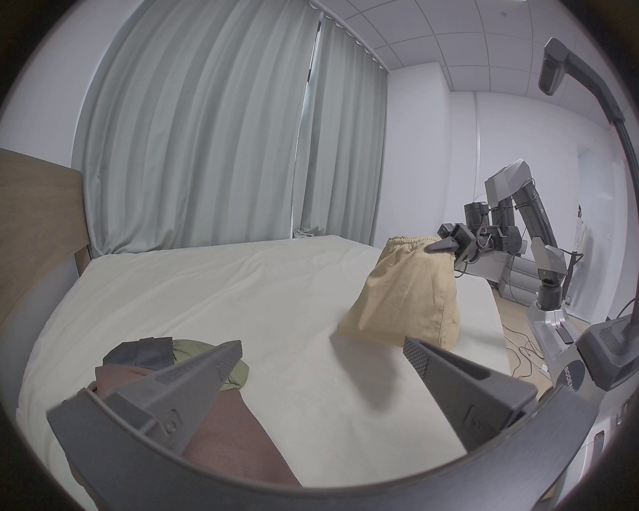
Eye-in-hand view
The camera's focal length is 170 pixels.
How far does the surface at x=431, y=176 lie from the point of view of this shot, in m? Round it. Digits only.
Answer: 1.74
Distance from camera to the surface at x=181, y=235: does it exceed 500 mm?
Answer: yes
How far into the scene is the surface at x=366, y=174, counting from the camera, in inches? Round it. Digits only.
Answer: 75
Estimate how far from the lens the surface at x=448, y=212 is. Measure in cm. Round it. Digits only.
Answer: 215
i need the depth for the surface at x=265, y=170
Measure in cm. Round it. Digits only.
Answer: 114
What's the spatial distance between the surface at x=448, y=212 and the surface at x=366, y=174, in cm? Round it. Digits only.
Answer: 142
